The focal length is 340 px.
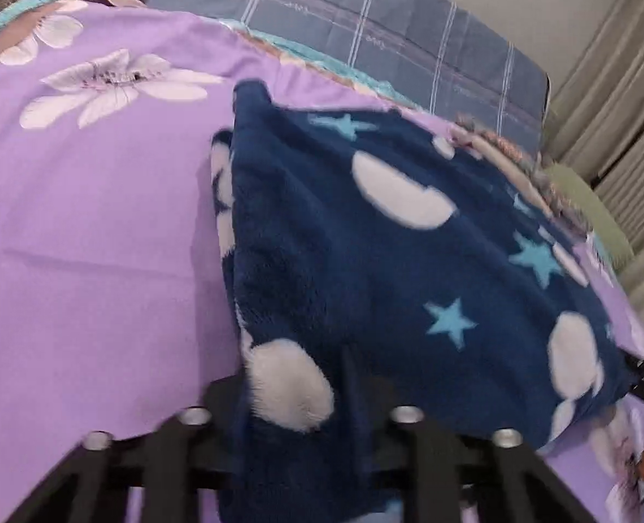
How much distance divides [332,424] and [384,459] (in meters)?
0.030

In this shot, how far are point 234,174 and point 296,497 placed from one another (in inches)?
5.03

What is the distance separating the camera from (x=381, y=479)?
6.2cm

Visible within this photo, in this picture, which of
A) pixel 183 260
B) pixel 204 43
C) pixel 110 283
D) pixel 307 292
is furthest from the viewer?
pixel 204 43

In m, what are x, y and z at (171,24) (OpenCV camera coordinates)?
(-0.251, -0.412, 0.429)

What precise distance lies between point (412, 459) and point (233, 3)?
938 mm

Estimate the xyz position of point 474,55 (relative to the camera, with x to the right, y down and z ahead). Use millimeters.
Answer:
(555, -738, 948)

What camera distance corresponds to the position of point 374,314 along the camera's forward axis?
123 mm

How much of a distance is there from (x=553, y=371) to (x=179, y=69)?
516 mm

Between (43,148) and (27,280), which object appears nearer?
(27,280)

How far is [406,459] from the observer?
0.064 metres

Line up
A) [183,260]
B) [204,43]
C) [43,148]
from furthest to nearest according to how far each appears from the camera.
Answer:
1. [204,43]
2. [43,148]
3. [183,260]

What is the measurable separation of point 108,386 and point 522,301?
0.695ft

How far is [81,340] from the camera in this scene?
0.111 m

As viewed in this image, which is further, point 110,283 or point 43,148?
point 43,148

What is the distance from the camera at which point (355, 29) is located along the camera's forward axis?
0.790m

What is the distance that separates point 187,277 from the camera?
152 mm

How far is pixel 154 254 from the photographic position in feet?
0.503

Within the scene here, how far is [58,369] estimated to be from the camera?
9.8 cm

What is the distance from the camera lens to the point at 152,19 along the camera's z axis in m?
0.411

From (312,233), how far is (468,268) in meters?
0.091

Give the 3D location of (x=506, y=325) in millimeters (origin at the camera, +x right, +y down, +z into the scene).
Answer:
(95, 32, 152)

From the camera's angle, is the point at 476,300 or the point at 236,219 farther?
the point at 476,300
